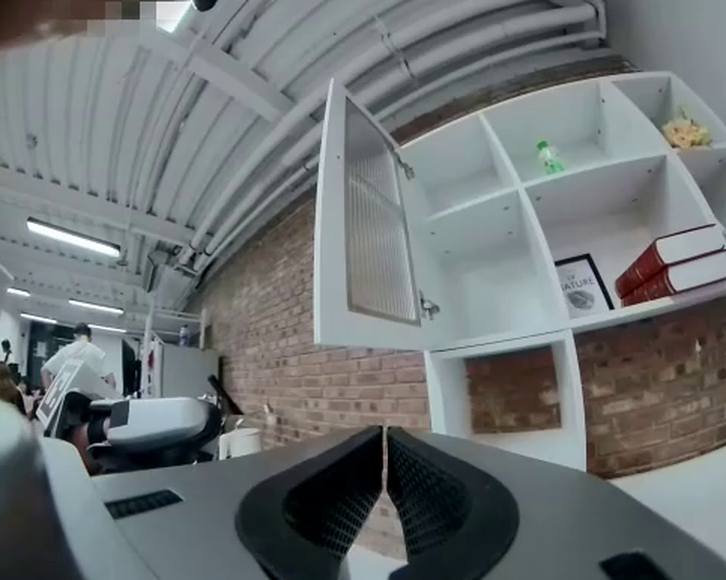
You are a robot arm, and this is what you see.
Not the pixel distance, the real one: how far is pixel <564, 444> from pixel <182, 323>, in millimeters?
3021mm.
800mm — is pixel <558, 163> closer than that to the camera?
Yes.
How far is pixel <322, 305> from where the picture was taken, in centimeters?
26.5cm.
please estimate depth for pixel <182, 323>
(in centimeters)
214.8cm.
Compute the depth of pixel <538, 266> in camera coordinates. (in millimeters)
447mm.
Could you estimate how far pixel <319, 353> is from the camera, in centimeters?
111.2cm.
